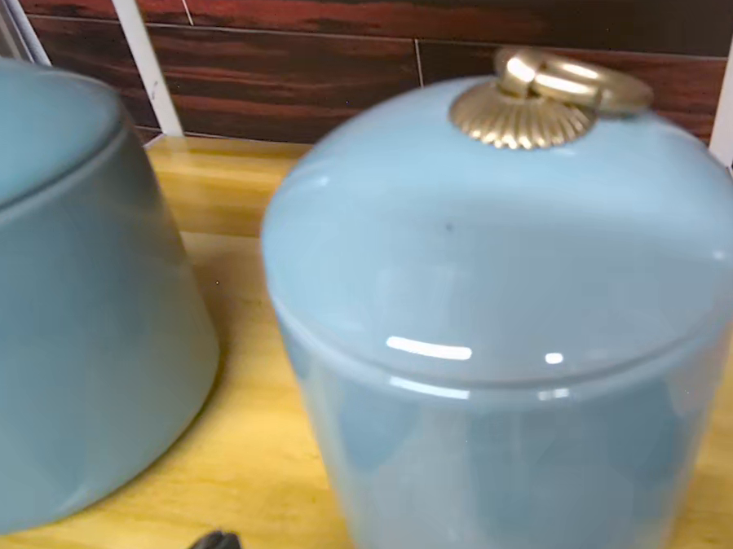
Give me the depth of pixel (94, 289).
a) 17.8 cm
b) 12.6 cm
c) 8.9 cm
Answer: b
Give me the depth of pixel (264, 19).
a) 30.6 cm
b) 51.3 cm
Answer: b
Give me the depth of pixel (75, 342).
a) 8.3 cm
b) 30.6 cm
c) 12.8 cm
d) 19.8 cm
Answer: c
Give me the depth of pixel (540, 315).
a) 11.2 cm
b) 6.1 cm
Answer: b
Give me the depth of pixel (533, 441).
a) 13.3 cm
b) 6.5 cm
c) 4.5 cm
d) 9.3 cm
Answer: b
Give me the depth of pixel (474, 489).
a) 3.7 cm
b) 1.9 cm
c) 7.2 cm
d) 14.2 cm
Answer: c
